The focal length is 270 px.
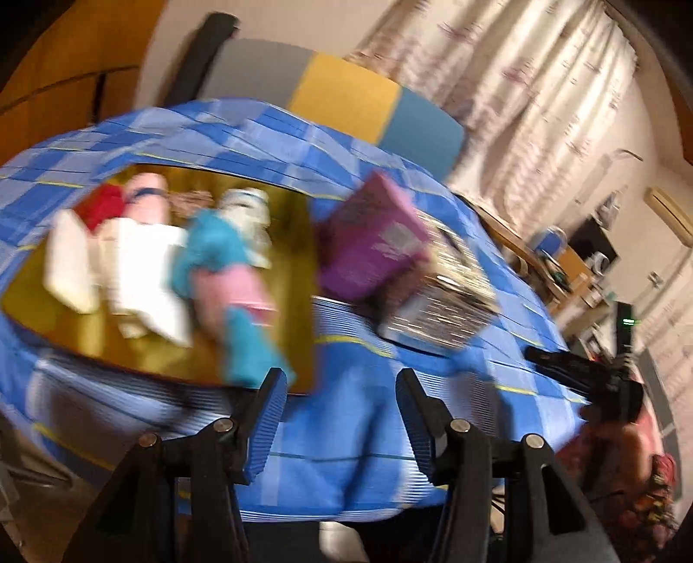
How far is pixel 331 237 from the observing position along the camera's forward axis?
28.1 cm

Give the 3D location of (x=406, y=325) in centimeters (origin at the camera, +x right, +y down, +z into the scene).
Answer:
(6.8, 2.4, 26.6)

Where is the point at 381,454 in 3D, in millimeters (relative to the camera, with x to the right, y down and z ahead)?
(32, 118, 181)

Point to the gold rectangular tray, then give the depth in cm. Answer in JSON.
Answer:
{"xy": [290, 277], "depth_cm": 27.8}

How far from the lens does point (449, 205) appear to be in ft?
2.344

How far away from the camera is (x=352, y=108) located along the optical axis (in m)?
0.836

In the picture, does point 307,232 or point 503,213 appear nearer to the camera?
point 307,232

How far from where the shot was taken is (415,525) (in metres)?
0.227

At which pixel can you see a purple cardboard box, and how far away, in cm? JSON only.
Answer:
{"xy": [372, 242], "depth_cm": 23.6}

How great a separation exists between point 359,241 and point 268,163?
37.5 centimetres

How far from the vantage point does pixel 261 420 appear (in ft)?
0.256

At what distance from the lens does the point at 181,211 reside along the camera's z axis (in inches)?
10.17

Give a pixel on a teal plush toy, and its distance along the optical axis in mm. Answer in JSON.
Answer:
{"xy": [215, 247], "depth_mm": 172}

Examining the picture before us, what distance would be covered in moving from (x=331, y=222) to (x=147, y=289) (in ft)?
0.688

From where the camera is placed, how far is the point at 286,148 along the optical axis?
1.913 ft

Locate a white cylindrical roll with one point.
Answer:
(70, 268)

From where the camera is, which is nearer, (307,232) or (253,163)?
(307,232)

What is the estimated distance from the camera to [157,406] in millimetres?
147

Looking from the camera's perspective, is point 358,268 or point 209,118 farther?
point 209,118

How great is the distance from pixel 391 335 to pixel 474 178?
1.348m

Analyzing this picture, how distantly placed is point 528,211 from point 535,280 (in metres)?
0.608

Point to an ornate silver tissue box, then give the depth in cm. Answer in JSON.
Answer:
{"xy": [446, 304], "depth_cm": 24.4}

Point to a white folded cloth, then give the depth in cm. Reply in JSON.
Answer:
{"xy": [142, 268], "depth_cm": 16.1}
